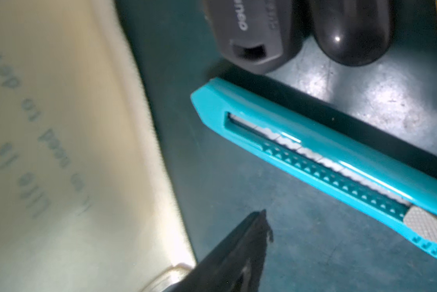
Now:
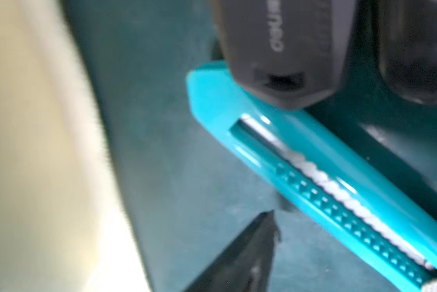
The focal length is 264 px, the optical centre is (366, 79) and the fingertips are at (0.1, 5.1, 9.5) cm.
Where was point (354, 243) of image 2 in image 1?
[337, 192]
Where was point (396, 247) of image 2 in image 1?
[375, 191]
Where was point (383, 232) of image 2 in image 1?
[360, 180]
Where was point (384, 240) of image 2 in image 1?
[362, 186]
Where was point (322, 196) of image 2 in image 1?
[302, 160]
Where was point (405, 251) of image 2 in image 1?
[385, 193]
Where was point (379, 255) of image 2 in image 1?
[360, 198]
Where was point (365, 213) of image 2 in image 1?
[339, 167]
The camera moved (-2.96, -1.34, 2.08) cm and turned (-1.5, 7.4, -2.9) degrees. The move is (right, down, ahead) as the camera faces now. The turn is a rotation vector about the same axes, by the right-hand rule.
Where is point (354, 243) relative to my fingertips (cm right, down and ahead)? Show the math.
Match in image 1: (337, 192)
Lens distortion: small
With the camera's turn undone = (337, 192) rotated by (1.5, -7.4, 2.9) degrees = (297, 184)
Shift in y = 184 - 243 = -59 px
Pixels from centre = 184 - 79 = 105 px
Depth = (focal length * move down - pixels from centre * move ahead) / shift = (264 * (-1.34) - 105 * 2.08) / (-59) = (-353.76 - 218.4) / (-59) = -572.16 / (-59) = 9.7 cm
Right of the camera ≈ -0.4 cm
Down from the camera ≈ 5.6 cm
Offset = (right, down, depth) - fingertips = (-0.4, 5.6, 9.7) - (0.1, 5.1, 9.5) = (-0.5, 0.5, 0.2) cm
Between the fingers? yes
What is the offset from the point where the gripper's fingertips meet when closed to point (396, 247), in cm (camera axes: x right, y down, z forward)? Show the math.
Match in image 1: (375, 191)
Lens distortion: small
With the camera's turn undone = (375, 191) rotated by (1.5, -7.4, 2.9) degrees = (335, 183)
Shift in y = 183 - 247 = -64 px
Pixels from centre = 183 - 79 = 104 px
Depth = (focal length * move down - pixels from centre * move ahead) / shift = (264 * (-1.34) - 104 * 2.08) / (-64) = (-353.76 - 216.32) / (-64) = -570.08 / (-64) = 8.9 cm
Right of the camera ≈ 1.0 cm
Down from the camera ≈ 5.3 cm
Offset = (right, down, depth) - fingertips = (1.0, 5.3, 8.9) - (0.1, 5.1, 9.5) = (0.9, 0.2, -0.6) cm
Between the fingers? yes
